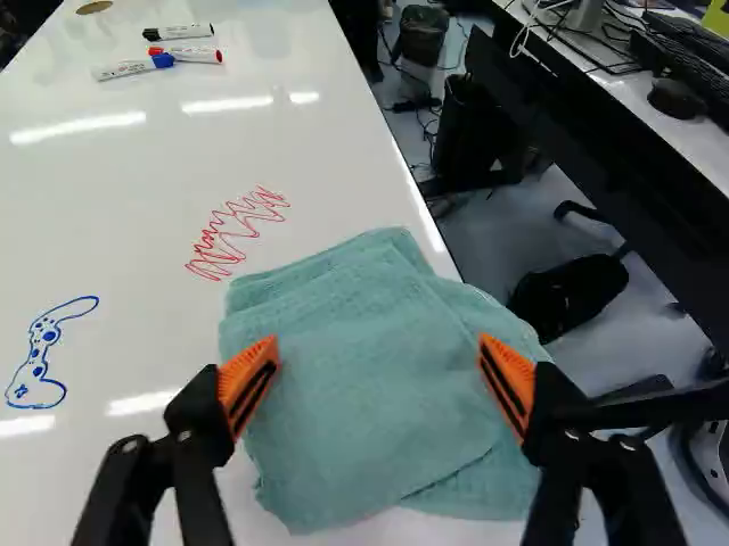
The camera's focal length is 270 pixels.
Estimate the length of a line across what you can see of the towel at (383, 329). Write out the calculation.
Actual span ≈ 20.0 cm
Edge pixels: (377, 229), (394, 506)
Span in pixels = √((394 - 377)² + (506 - 229)²) = 278 px
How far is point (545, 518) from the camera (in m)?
0.080
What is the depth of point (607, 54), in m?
0.479
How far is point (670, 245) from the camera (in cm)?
42.2
